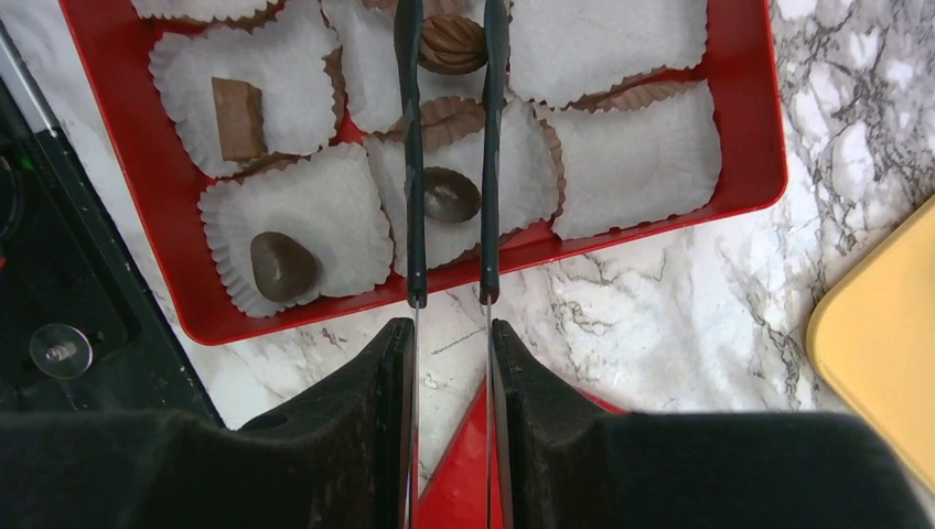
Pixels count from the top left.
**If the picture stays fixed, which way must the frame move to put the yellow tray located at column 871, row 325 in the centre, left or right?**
Right.

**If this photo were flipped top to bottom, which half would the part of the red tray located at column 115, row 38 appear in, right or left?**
Left.

